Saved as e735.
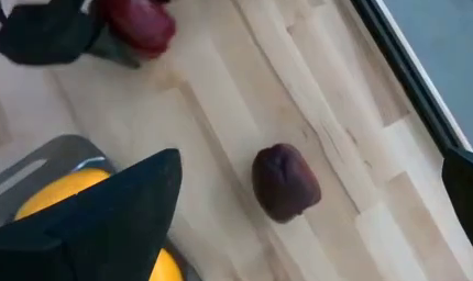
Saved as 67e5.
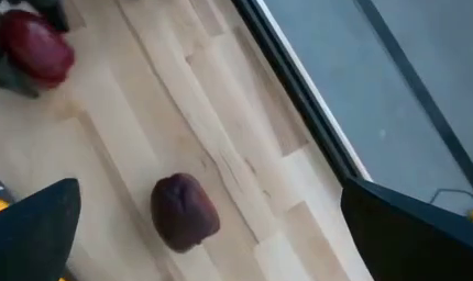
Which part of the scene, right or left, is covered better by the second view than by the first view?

right

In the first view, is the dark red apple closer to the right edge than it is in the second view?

yes

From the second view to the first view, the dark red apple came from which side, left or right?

left

